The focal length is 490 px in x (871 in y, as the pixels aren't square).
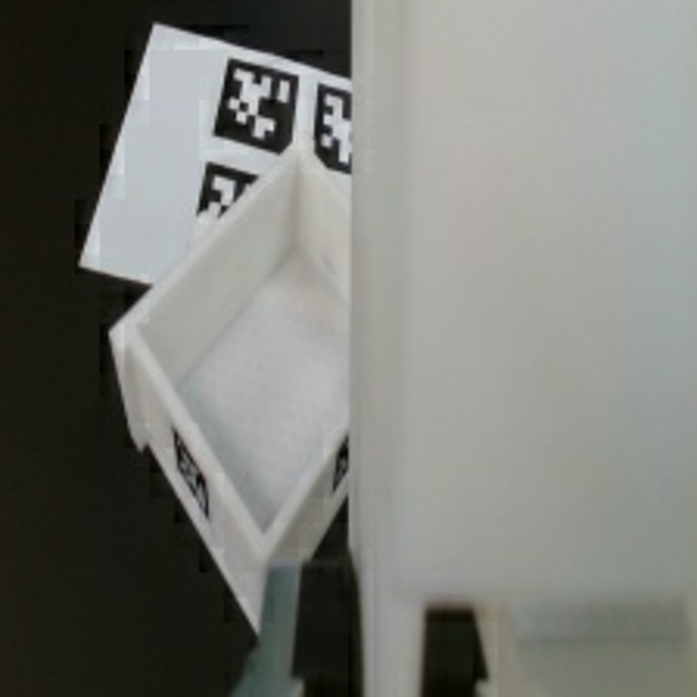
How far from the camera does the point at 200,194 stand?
287 mm

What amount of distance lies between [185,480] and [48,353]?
87 millimetres

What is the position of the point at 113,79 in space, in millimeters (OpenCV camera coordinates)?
(-151, -93, 311)

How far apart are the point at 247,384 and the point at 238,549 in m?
0.066

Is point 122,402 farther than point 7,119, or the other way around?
point 7,119

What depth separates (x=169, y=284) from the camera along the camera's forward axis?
209 mm

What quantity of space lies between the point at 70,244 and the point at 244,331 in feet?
0.319

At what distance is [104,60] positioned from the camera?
316 millimetres

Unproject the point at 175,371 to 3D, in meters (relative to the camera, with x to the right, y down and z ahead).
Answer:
(-0.083, 0.008, 0.229)

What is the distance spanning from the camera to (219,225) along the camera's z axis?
224 mm

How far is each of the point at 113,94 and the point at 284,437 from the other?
176mm

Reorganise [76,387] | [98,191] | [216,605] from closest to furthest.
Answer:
[216,605] → [76,387] → [98,191]

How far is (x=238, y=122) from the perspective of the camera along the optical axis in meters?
0.314

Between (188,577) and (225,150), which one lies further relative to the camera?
(225,150)

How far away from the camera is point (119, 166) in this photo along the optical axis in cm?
28.5

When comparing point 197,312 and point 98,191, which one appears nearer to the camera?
point 197,312

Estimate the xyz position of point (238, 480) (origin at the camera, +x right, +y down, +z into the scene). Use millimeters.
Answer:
(-53, 35, 224)

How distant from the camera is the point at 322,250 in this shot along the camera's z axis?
0.267 m

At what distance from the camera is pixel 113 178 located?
0.924 feet

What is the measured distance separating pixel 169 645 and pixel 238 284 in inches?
3.88

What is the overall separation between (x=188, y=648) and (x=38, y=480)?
8.0 centimetres

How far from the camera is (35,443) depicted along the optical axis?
0.219 metres

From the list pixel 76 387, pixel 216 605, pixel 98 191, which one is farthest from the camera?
pixel 98 191
